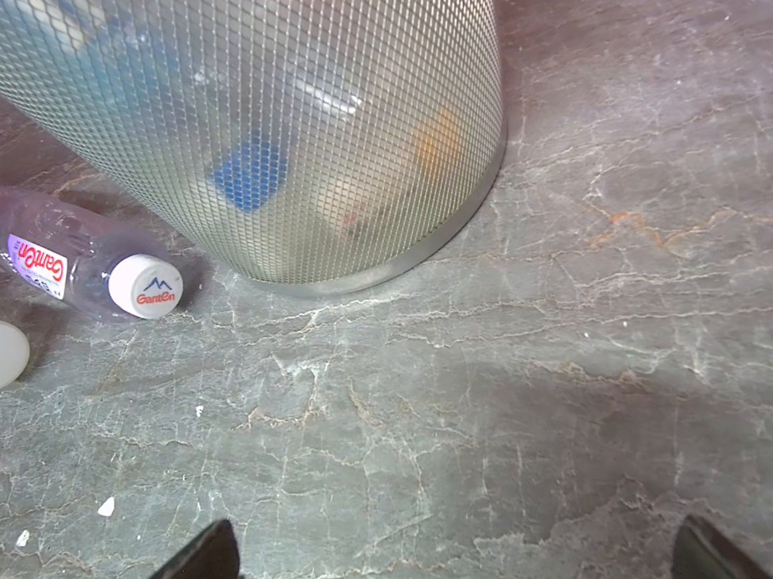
To reach the pink-labelled bottle at (96, 262), the hand has to go left.
Along where the gripper points, the separation between its tips and the pink-labelled bottle at (96, 262) is 0.17 meters.
